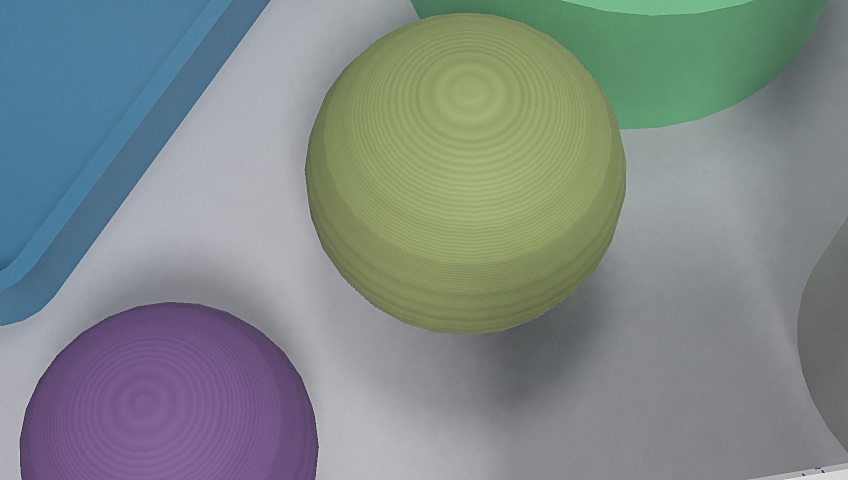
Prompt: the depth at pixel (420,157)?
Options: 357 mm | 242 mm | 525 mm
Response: 242 mm

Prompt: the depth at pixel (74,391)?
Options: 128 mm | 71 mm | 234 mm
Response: 234 mm

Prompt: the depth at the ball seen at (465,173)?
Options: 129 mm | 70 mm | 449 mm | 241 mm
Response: 241 mm

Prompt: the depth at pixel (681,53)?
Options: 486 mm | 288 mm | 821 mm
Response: 288 mm

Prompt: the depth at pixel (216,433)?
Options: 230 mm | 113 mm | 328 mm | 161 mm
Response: 230 mm

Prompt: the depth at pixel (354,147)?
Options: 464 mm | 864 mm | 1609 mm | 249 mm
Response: 249 mm

